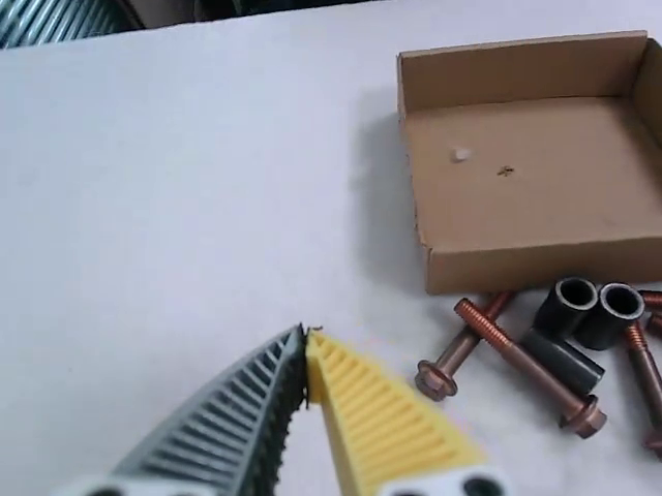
Input: In this picture, how far from the camera is the bolts at column 528, row 366? Tell me briefly.
Output: The camera is 20.5 cm from the bolts at column 528, row 366.
Input: Compare point column 645, row 271 with point column 205, row 38: which one is closer to the camera? Tell me briefly.
Output: Point column 645, row 271 is the nearer one.
Input: Estimate, in the real 3D scene, the distance from the bolts at column 528, row 366 to point column 340, row 48. Tell me briefly.
Output: ~29.1 cm
Input: whether point column 568, row 114 is farther from the viewer than point column 340, row 48
Answer yes or no.
Output: no
Input: How far away does point column 464, row 149 sit from the point where this was shot? Tell me briefly.
Output: Estimated at 29.3 cm.
Input: Depth of point column 276, row 126 from the viewer? Tell me briefly.
Output: It's about 33.3 cm away.
Input: Camera-to-point column 654, row 174 range? Tell me briefly.
Output: 26.8 cm.
Input: What distance is there between point column 464, row 149 and point column 568, row 114? Tell me briefly.
Output: 7.5 cm or so.
